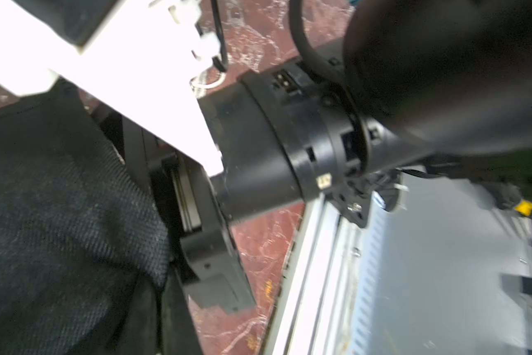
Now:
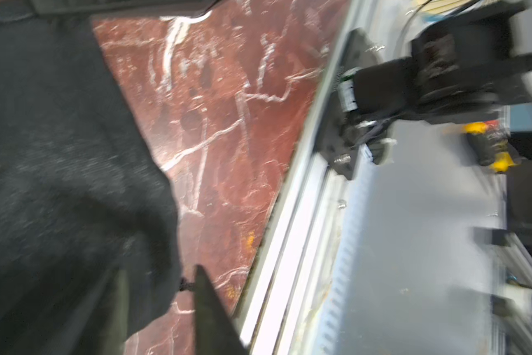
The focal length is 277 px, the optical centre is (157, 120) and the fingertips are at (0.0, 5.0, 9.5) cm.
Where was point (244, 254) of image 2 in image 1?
[262, 304]
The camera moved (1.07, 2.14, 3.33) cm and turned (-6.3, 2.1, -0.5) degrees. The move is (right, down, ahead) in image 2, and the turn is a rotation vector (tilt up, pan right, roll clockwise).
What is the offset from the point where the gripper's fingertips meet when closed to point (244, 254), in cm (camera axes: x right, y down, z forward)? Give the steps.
Same point in image 1: (262, 304)
Lens distortion: small
Without the rotation = (262, 304) rotated by (6.3, -2.1, 0.5) degrees = (243, 262)
Shift in y = 262 − 254 = 8 px, too small to triangulate
Depth ≈ 25.4 cm
Right of the camera ≈ 7.9 cm
Down from the camera ≈ 11.5 cm
Offset = (right, down, depth) − fingertips = (7.9, 11.5, 25.4) − (0.0, 5.0, 9.5) = (7.9, 6.5, 15.9) cm
Would the fingertips close on that exact spot? no
